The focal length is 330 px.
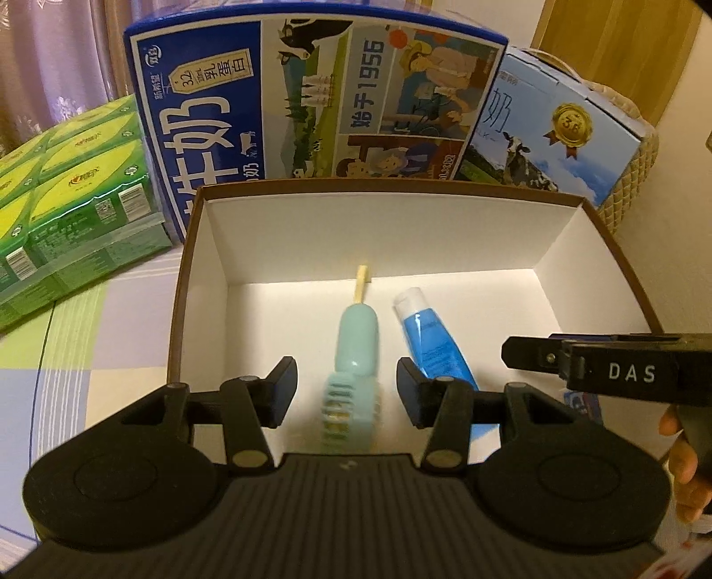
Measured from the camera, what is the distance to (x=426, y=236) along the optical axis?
266mm

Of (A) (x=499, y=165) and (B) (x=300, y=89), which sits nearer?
(B) (x=300, y=89)

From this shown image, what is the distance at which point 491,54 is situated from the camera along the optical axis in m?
0.182

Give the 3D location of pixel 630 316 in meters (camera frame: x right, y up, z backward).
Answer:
(0.242, -0.025, -0.210)

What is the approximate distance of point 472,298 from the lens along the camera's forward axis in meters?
0.306

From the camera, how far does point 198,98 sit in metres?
0.182

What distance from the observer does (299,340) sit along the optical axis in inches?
10.26

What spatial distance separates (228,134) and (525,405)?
239mm

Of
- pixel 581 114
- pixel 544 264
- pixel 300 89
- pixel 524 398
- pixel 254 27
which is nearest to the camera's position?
pixel 524 398

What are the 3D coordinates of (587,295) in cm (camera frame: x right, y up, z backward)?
(23.0, -0.9, -26.2)

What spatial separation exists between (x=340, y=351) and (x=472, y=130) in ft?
0.695

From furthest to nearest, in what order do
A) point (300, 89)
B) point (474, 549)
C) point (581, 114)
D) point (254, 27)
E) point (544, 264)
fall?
point (544, 264), point (581, 114), point (300, 89), point (254, 27), point (474, 549)

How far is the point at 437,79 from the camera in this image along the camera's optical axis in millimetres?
204

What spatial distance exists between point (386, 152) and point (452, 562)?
0.270 metres

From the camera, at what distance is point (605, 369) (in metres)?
0.101

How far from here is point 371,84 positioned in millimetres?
203

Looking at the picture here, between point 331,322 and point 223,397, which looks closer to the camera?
point 223,397

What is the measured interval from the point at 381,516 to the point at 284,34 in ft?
0.751

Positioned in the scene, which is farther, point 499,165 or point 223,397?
point 499,165

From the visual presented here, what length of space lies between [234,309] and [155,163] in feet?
0.450

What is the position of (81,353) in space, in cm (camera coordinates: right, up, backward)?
(-23.8, -6.0, -22.2)

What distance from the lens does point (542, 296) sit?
0.321 metres

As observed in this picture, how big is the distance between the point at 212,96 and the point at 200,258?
11.0 cm
